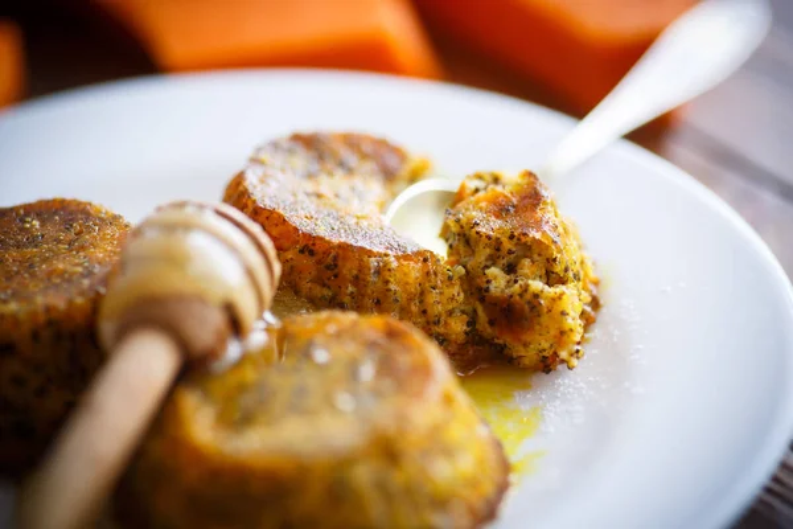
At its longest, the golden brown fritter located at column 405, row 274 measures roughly 2.9 inches.
